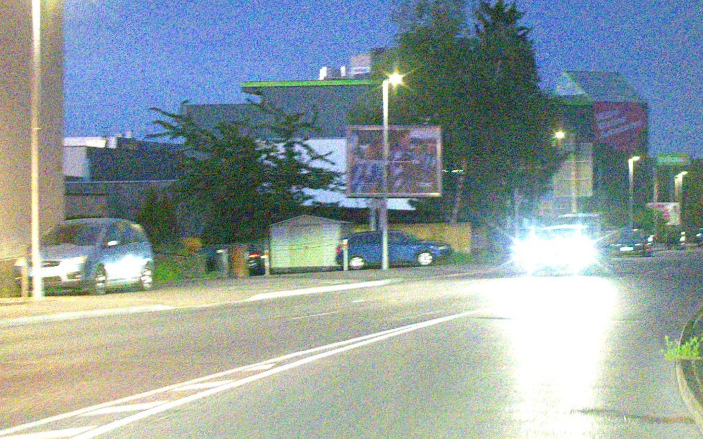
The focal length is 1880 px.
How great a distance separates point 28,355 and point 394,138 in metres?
53.8

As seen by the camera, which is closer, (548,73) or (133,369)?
(133,369)

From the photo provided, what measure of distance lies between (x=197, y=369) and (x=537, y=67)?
58202 millimetres

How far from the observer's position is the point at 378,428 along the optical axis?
517 inches

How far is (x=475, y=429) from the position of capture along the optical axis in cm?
1336

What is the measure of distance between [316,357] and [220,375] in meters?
2.30

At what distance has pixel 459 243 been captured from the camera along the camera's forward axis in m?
71.1

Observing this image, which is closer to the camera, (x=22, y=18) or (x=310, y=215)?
(x=22, y=18)

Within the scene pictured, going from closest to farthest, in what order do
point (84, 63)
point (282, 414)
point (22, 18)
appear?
point (282, 414)
point (22, 18)
point (84, 63)

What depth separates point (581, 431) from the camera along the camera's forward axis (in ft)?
43.8

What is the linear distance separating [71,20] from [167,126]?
82.9 ft

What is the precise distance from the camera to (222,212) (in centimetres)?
7694

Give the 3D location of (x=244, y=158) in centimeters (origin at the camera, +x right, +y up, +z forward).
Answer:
(-410, 230, 7225)

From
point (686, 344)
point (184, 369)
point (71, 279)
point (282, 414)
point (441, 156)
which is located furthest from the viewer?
point (441, 156)

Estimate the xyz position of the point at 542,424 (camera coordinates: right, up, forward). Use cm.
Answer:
(139, -148, 1368)

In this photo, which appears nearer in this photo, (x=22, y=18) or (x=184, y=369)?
(x=184, y=369)

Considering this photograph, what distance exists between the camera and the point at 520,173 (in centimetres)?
7794

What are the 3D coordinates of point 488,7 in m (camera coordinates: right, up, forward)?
(5.80, 8.90, 79.81)

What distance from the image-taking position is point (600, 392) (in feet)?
52.4

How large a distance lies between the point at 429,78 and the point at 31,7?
27073mm

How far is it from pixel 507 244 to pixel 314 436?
209 ft

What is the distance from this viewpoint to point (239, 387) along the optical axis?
16.3 m

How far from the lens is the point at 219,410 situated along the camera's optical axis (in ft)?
47.0
